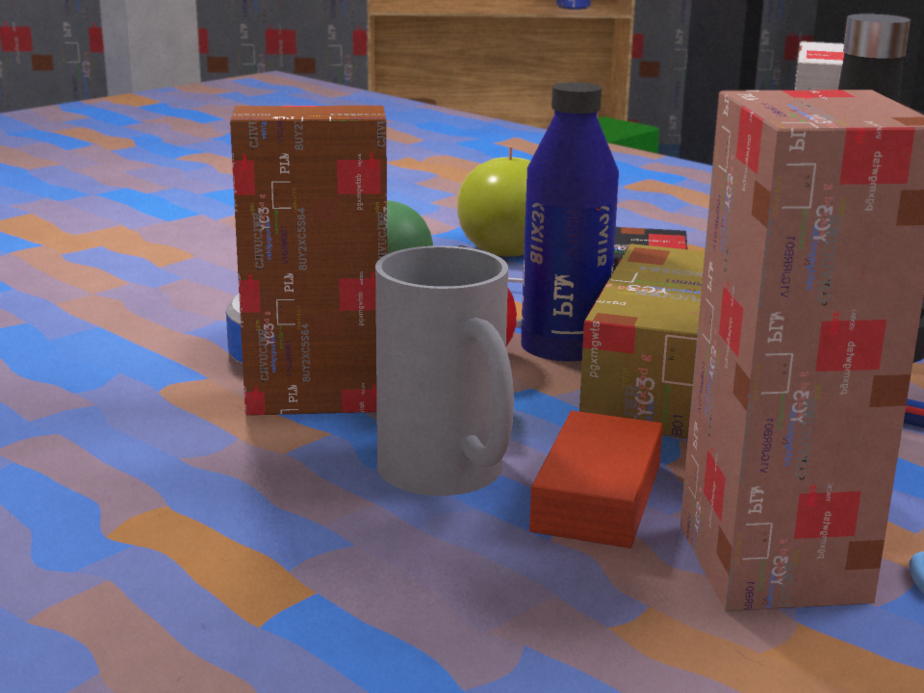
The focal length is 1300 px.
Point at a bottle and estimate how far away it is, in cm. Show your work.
Pixel: (568, 224)
Edges: (564, 360), (576, 83)
Span in pixels = sqrt((576 - 564)^2 + (360 - 83)^2) = 277 px
Physical span ≈ 17.3 cm
Distance = focal length * physical span / span in pixels = 1300 * 17.3 / 277 = 81.2 cm
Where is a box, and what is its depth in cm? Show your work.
Pixel: (804, 344)
Edges: (783, 608), (830, 90)
Span in pixels = sqrt((830 - 783)^2 + (608 - 90)^2) = 520 px
Physical span ≈ 22.4 cm
Distance = focal length * physical span / span in pixels = 1300 * 22.4 / 520 = 56.0 cm
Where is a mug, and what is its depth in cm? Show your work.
Pixel: (442, 369)
Edges: (443, 245), (446, 495)
Span in pixels = sqrt((446 - 443)^2 + (495 - 245)^2) = 250 px
Physical span ≈ 12.9 cm
Distance = focal length * physical span / span in pixels = 1300 * 12.9 / 250 = 67.1 cm
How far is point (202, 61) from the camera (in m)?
4.217
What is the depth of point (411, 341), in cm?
63.5
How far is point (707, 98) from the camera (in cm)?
364.7
